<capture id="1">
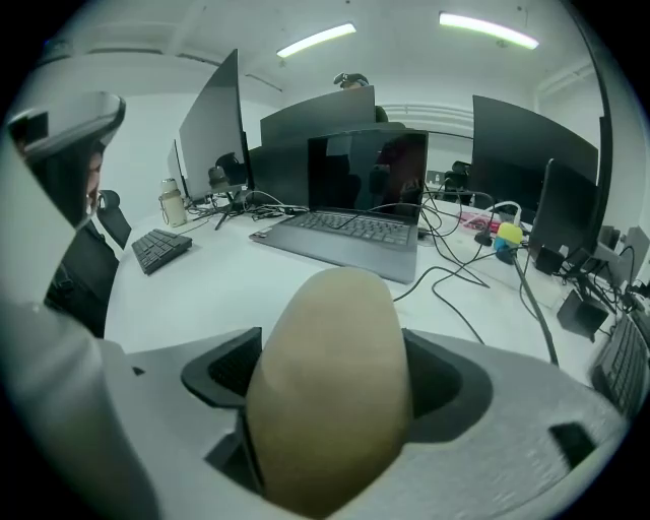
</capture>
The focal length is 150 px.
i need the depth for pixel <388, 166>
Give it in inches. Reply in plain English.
The camera is separated from pixel <388, 166> by 12.2 inches.
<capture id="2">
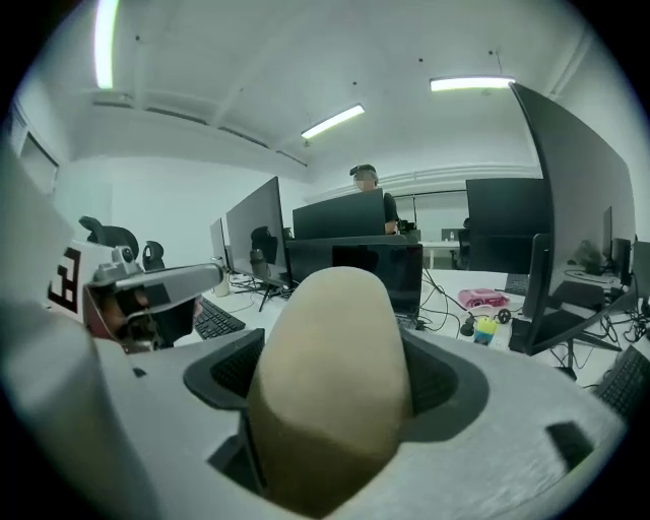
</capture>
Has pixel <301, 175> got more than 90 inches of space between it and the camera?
yes
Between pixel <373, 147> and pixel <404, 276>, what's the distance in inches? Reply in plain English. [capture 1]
Measured point to point, pixel <373, 147> and pixel <404, 276> are 12.2 inches apart.
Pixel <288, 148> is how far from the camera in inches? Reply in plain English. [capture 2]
Measured from the camera, pixel <288, 148> is 139.0 inches away.
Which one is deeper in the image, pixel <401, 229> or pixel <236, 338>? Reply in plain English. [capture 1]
From the camera's viewpoint, the farther of pixel <236, 338> and pixel <401, 229> is pixel <401, 229>.
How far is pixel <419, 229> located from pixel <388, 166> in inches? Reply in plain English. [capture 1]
From pixel <419, 229> to pixel <388, 166> it is 6.4 inches.
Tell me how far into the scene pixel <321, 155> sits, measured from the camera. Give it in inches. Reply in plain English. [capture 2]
The distance between the camera and pixel <321, 155> comes out to 147.8 inches.
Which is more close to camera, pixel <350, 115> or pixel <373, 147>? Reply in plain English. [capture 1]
In the depth comparison of pixel <350, 115> and pixel <373, 147>, the closer one is pixel <373, 147>.
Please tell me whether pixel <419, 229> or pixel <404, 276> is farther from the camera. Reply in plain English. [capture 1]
Of pixel <419, 229> and pixel <404, 276>, the camera is farther from pixel <419, 229>.
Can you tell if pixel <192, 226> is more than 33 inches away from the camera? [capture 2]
yes
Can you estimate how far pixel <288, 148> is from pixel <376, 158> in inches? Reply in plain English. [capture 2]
In the real scene, pixel <376, 158> and pixel <288, 148> are separated by 90.7 inches, point to point.
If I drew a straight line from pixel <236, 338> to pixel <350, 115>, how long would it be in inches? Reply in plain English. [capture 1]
The Euclidean distance from pixel <236, 338> to pixel <350, 115> measures 27.6 inches.
